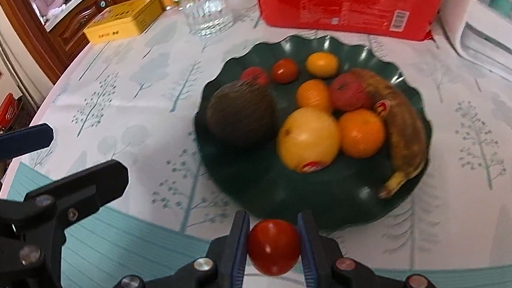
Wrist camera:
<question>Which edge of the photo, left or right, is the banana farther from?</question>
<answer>Left</answer>
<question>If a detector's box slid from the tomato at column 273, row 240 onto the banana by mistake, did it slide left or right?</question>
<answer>Right</answer>
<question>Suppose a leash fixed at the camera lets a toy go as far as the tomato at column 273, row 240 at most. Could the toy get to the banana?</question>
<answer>No</answer>
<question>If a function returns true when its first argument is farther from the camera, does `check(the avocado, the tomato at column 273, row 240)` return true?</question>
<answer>Yes</answer>
